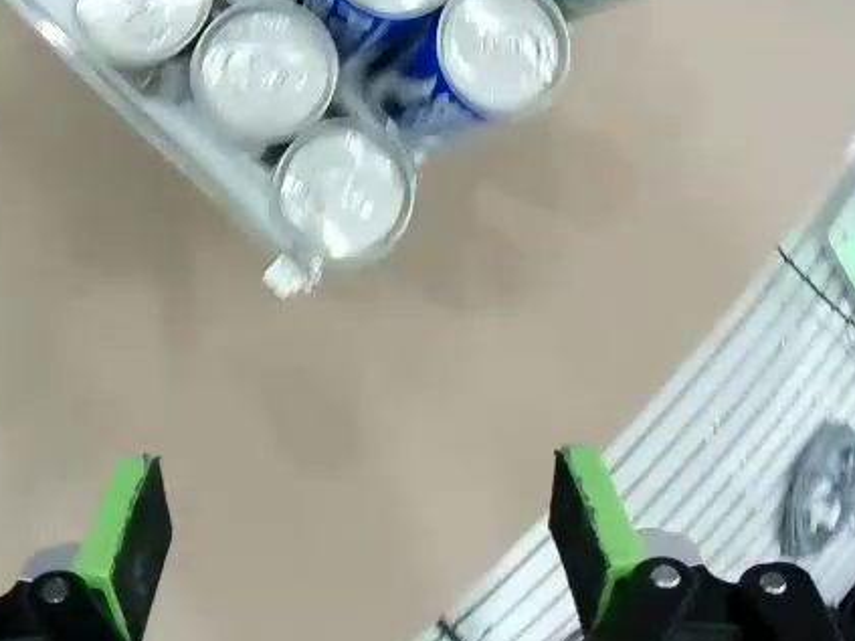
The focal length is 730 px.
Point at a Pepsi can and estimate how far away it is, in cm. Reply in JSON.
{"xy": [490, 61], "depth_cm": 25.3}
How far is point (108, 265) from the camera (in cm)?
36.9
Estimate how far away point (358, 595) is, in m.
0.408
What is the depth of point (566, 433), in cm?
42.6
